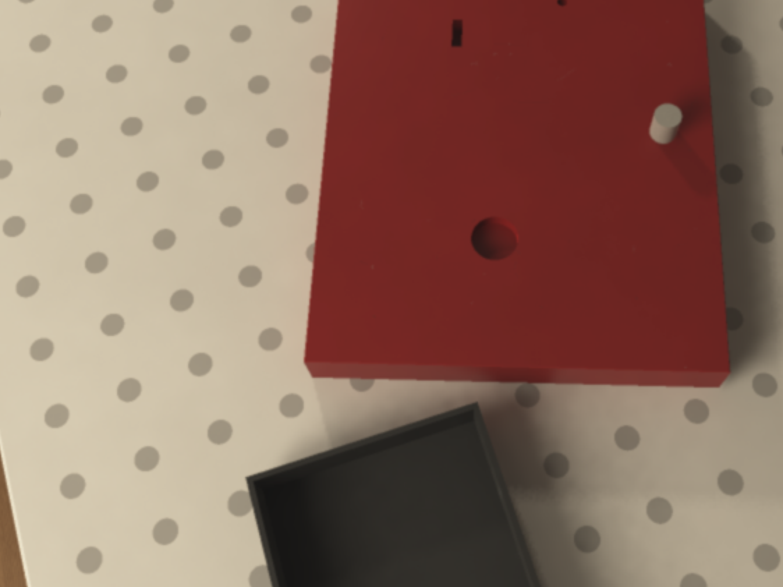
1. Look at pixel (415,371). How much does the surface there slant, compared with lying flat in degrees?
89
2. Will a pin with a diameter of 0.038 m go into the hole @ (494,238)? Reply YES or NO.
NO
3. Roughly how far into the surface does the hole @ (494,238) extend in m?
0.007
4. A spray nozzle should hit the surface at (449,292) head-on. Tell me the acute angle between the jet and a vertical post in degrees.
0
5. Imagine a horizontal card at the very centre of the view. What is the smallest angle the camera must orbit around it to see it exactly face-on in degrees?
21
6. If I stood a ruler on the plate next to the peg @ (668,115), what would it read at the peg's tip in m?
0.015
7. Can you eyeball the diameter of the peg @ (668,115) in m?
0.012
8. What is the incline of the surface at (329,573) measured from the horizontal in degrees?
0
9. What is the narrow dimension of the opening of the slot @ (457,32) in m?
0.005
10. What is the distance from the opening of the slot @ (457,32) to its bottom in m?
0.009
